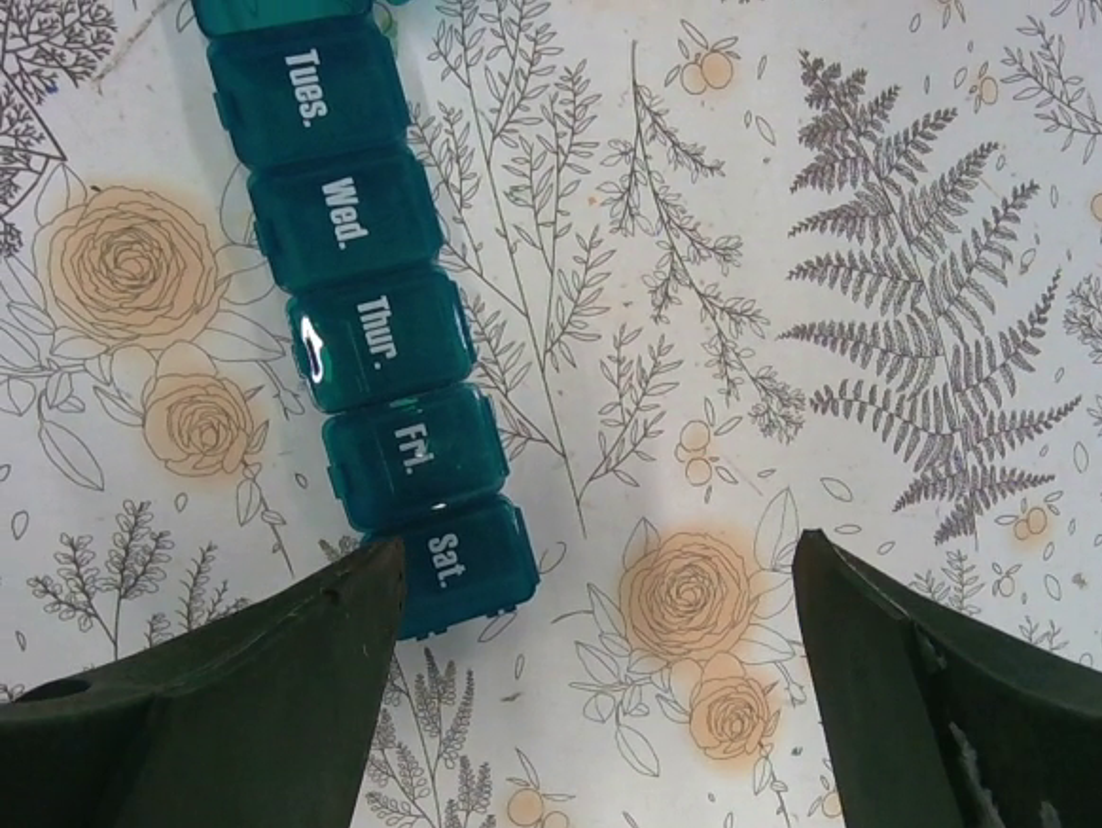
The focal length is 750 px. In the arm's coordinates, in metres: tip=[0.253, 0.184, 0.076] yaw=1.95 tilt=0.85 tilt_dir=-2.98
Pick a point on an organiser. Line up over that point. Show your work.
Organiser: pixel (309, 95)
Going straight down, the gripper lands at: (549, 516)
Gap right in the image: about -0.059 m
Gap up in the image: about 0.100 m
Image right, in the arm's axes = (cos(yaw), sin(yaw)) = (cos(1.95), sin(1.95)) = (-0.370, 0.929)
Image up, in the arm's axes = (-sin(yaw), cos(yaw)) = (-0.929, -0.370)
Move = gap right * image right + gap up * image up = -0.059 * (-0.370, 0.929) + 0.100 * (-0.929, -0.370) = (-0.071, -0.092) m
New position = tip + move = (0.253, 0.184) + (-0.071, -0.092) = (0.182, 0.092) m
Distance to move = sqrt((-0.071)^2 + (-0.092)^2) = 0.116 m
Lined up to begin with (within 0.02 m)? 0.116 >= 0.02, so no
